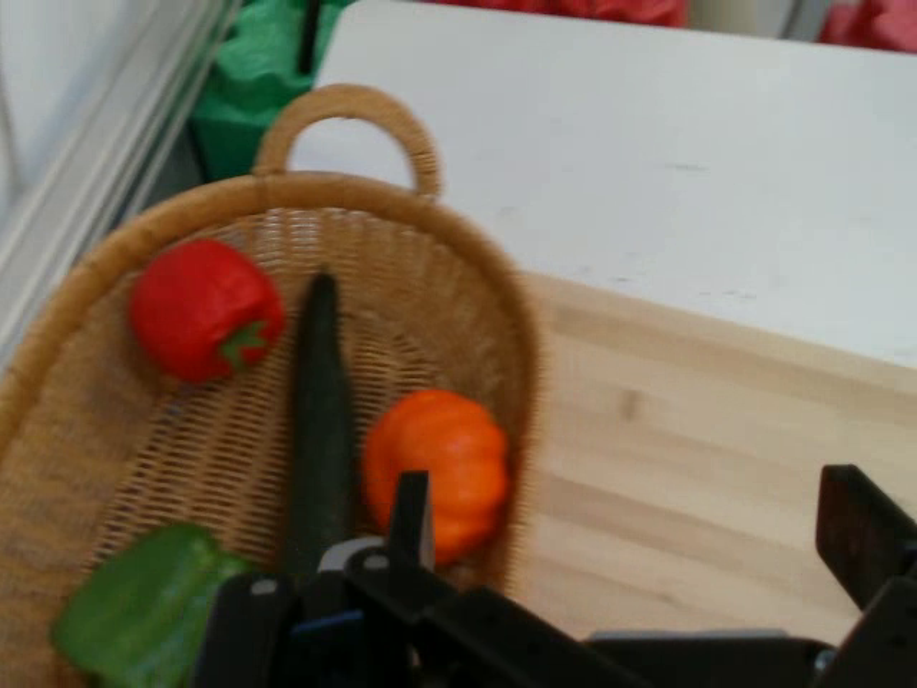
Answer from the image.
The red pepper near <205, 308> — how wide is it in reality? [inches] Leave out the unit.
2.8
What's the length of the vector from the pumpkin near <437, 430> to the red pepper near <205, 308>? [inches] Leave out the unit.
5.6
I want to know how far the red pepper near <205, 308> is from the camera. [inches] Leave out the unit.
17.5
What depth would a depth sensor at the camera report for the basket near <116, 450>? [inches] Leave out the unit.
18.2
